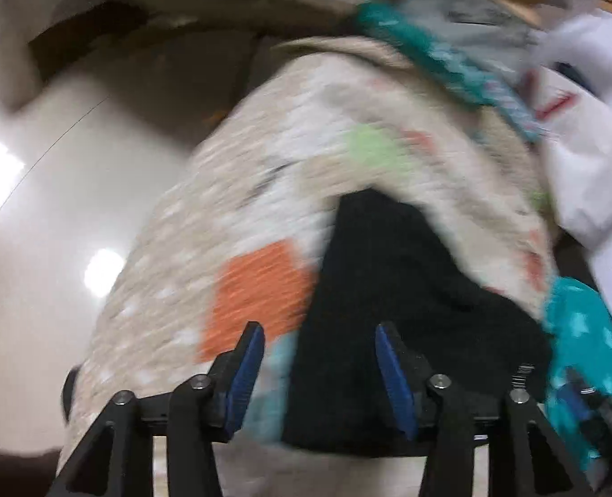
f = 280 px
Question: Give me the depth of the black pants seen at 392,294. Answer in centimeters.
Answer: 21.2 centimeters.

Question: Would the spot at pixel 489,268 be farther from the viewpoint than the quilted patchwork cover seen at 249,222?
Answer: Yes.

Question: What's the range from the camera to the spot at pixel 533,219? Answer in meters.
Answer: 0.495 meters.

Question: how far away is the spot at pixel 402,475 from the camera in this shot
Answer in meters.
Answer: 0.160 meters.

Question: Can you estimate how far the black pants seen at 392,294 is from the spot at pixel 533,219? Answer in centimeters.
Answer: 56.6 centimeters.

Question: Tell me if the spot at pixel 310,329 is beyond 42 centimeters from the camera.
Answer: No.

